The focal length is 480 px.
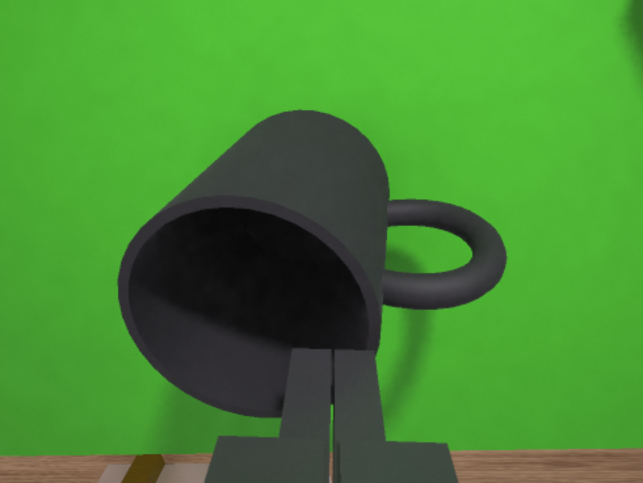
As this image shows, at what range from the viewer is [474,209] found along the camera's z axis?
0.20 meters

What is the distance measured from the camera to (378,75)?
0.18m

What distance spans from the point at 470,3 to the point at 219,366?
0.484 feet

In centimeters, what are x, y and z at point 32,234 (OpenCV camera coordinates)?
(-14.3, -0.4, 23.7)

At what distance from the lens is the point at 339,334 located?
0.518 feet

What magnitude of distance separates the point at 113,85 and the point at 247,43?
2.38 inches

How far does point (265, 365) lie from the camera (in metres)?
0.16

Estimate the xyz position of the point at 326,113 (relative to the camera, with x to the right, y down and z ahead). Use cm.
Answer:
(0.2, -5.0, 18.7)

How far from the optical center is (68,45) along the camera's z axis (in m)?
0.19

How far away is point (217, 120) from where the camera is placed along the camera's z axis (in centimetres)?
19.5

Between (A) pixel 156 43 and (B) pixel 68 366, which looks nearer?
(A) pixel 156 43

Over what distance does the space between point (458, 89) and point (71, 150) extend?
16.7 cm

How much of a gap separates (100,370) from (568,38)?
279 mm

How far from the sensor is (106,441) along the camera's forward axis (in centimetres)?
30.4

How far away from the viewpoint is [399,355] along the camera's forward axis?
23.7 cm
